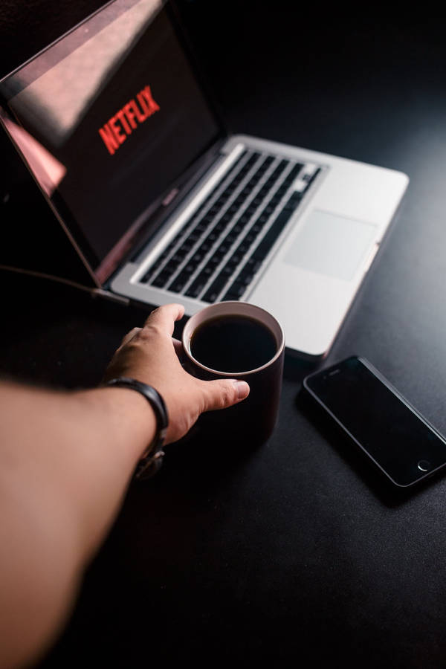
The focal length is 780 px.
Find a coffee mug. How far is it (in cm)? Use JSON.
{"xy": [241, 360], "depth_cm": 66.1}
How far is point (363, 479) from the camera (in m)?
0.698
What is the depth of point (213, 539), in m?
0.668
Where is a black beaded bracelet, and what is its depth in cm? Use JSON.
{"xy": [162, 424], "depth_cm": 58.5}
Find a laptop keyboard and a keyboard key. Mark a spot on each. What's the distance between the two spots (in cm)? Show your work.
Laptop keyboard: pixel (233, 230), depth ≈ 87.0 cm
Keyboard key: pixel (272, 235), depth ≈ 86.7 cm
Difference across the image ≈ 4.4 cm
Depth difference = 87.0 − 86.7 = 0.3 cm
Total distance = √(difference across the image² + depth difference²) = √(4.4² + 0.3²) = 4.4 cm
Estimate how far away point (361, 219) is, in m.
0.893
